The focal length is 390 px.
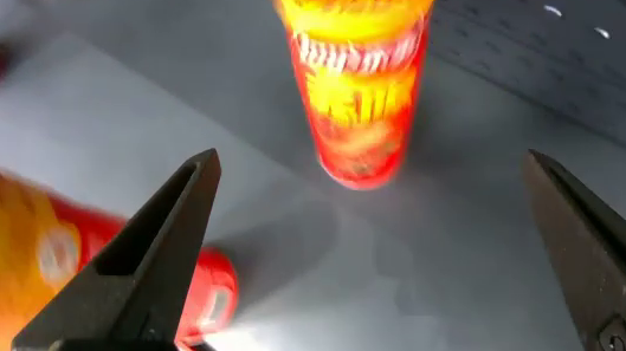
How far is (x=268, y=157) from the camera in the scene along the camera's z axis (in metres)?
0.326

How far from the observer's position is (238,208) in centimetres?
31.4

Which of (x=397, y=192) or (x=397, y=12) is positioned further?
(x=397, y=192)

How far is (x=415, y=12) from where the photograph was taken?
0.137m

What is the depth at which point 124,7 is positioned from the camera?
40.7 cm

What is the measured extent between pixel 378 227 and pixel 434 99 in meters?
0.117

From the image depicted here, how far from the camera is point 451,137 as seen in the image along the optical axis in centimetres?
30.2

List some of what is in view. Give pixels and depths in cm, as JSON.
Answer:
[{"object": "upright red can", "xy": [356, 82], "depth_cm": 16.7}]

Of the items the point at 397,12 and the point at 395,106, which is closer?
the point at 397,12

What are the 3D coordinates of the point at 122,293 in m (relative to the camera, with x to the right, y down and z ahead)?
(-0.036, 0.022, 0.075)

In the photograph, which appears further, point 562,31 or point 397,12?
point 562,31

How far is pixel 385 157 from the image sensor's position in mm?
251

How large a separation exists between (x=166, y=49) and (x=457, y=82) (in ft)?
0.896

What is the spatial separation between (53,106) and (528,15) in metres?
0.409

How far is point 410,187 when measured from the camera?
294 mm

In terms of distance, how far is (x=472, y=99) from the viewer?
311mm

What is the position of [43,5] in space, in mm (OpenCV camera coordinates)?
(-278, -176, 417)

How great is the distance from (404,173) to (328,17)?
0.186 meters
